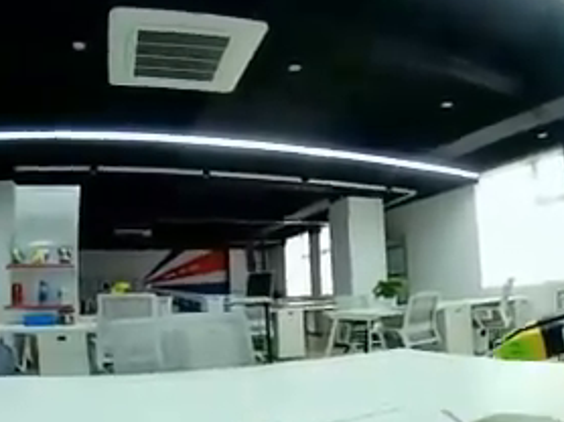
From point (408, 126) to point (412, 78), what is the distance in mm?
1031

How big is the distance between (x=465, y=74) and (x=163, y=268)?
14.161ft

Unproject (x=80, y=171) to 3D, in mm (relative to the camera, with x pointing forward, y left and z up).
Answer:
(5137, 2628, 558)

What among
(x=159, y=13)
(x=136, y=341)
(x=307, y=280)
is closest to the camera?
(x=136, y=341)

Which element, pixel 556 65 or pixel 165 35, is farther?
pixel 556 65

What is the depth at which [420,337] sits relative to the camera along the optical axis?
12.799ft

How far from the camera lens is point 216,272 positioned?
224.92 inches

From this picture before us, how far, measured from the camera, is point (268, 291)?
11.793 ft

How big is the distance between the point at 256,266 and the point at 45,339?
3483mm

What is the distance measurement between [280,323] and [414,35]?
421.5cm

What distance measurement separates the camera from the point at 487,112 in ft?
13.075

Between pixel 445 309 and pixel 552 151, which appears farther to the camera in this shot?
pixel 552 151

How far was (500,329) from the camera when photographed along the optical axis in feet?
13.820

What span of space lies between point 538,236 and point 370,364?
15.918ft

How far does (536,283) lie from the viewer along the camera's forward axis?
4816 millimetres

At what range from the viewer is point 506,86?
3433 mm

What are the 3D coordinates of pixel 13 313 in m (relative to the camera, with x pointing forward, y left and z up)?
(3.339, 2.526, -0.862)

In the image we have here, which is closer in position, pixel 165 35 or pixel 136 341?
pixel 136 341

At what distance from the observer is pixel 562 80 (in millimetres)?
3200

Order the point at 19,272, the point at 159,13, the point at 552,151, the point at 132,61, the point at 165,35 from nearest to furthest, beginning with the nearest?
1. the point at 159,13
2. the point at 165,35
3. the point at 132,61
4. the point at 19,272
5. the point at 552,151

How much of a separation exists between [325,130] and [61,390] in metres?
3.981

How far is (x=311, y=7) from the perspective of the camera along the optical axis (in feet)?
8.401

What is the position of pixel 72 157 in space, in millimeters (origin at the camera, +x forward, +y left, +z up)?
(4732, 2544, 692)
